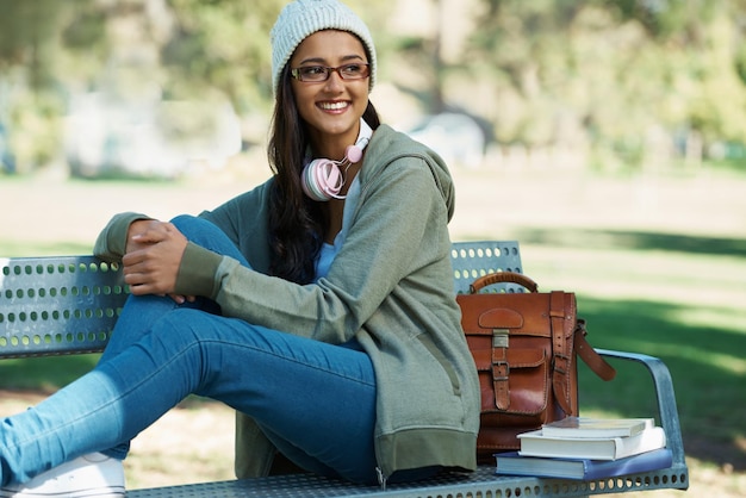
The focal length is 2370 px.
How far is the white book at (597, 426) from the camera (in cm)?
623.2
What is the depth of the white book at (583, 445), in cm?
615.4
